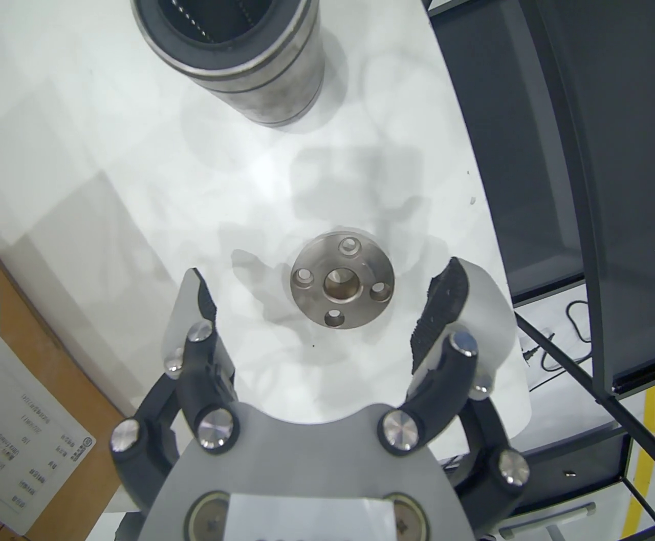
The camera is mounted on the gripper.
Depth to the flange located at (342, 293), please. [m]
~0.138 m
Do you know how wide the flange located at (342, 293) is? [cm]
~5.7 cm
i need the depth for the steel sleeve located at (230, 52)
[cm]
~5.9 cm
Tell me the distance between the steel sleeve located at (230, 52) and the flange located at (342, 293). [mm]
~112 mm
